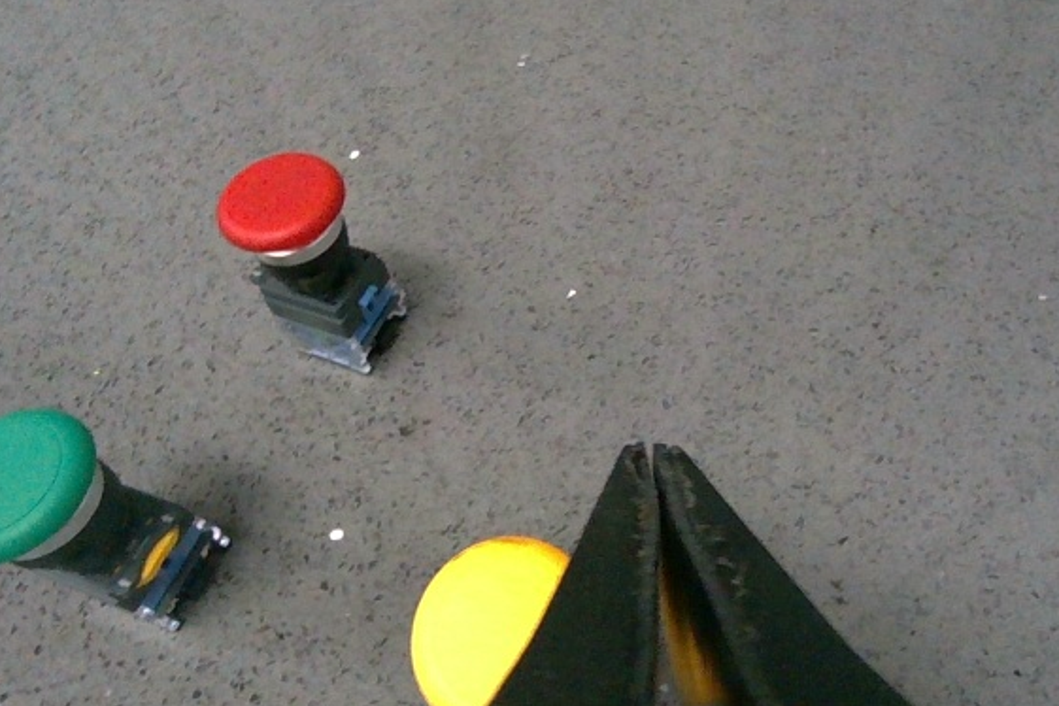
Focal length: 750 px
If the yellow button at (x=480, y=610) is to end up where the red button at (x=284, y=201) is now, must it go left or right in the camera view?
left
If the camera may only move in a straight line, which of the yellow button at (x=480, y=610) or the red button at (x=284, y=201) is the shorter trip to bump?
the yellow button
Pushing a blind up over this picture from the bottom, which disappears first: the yellow button at (x=480, y=610) or the green-capped button at (x=27, y=465)?
the yellow button
Is the yellow button at (x=480, y=610) the wrong answer to 'which is more to the right in this image, the yellow button at (x=480, y=610) or the green-capped button at (x=27, y=465)?'
no
Suppose a straight sweep across the picture passes the green-capped button at (x=27, y=465) and then the red button at (x=284, y=201). Does it end on the right or left side?
right
Scanning the photo bottom row first and moving up, which gets encountered later, the yellow button at (x=480, y=610) or the red button at (x=284, y=201)?
the red button
